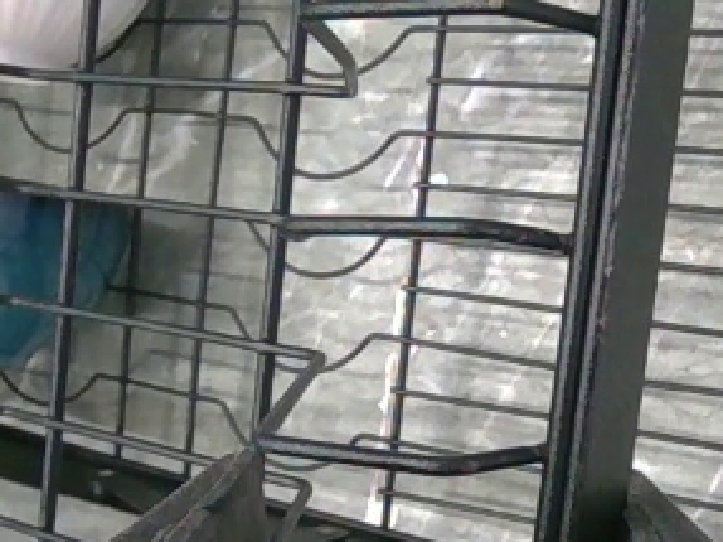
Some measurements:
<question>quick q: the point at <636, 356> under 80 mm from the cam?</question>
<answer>No.</answer>
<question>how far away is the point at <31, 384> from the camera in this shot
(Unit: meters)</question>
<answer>About 0.477 m.</answer>
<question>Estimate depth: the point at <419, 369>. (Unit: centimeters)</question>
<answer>About 40.1 cm.</answer>
